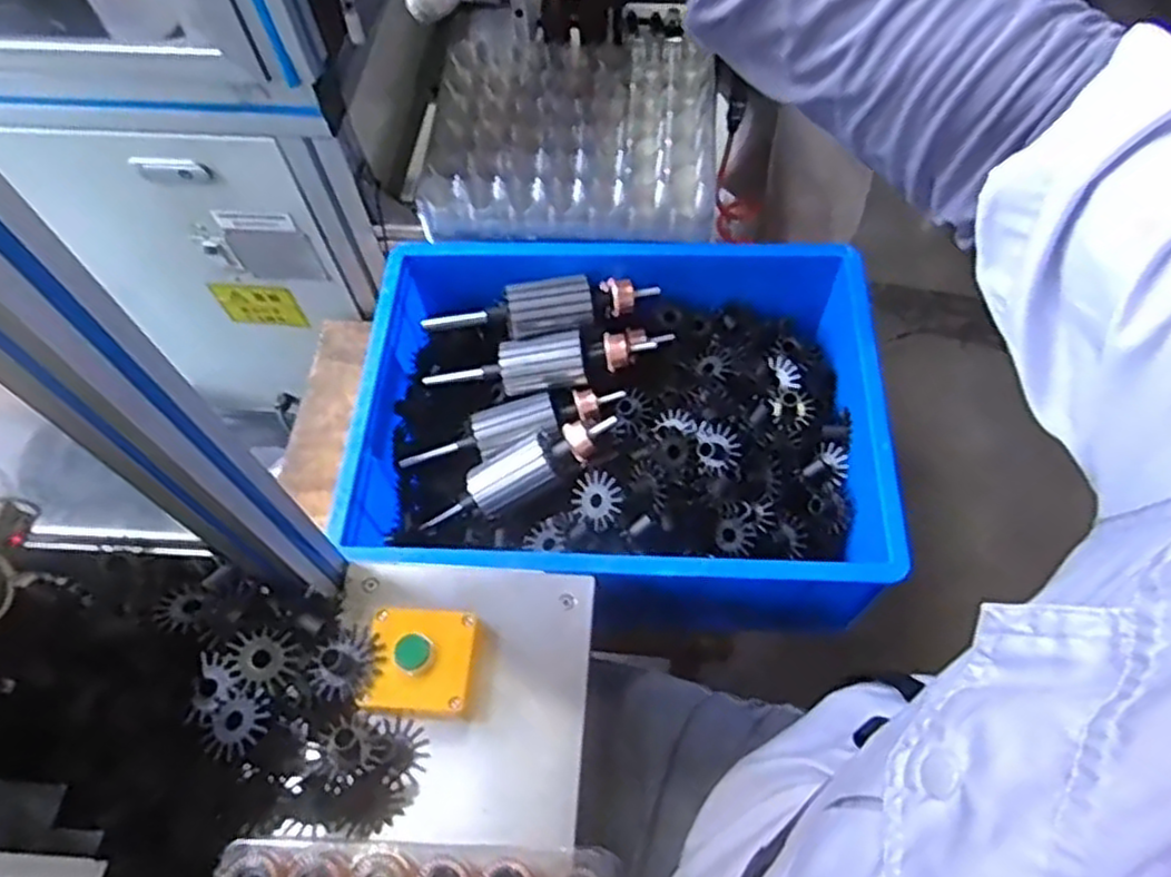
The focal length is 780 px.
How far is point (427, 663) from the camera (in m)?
0.55
